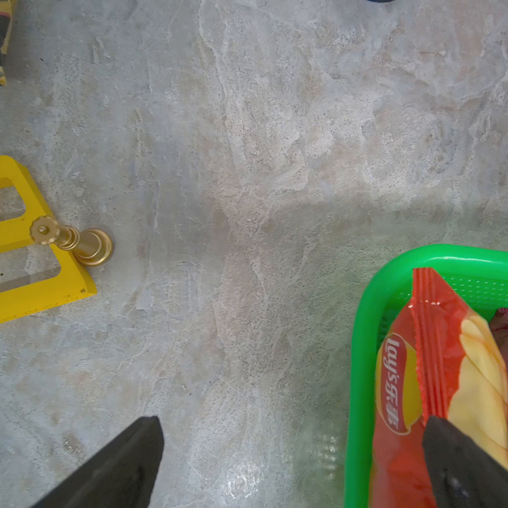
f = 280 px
**Tell me: which way should the gripper move sideways to avoid the red-orange bag located at x=438, y=341, left or right?**
left

**As seen in this image, should the gripper go down or up to line up with the red-orange bag located at x=438, y=341?**
up

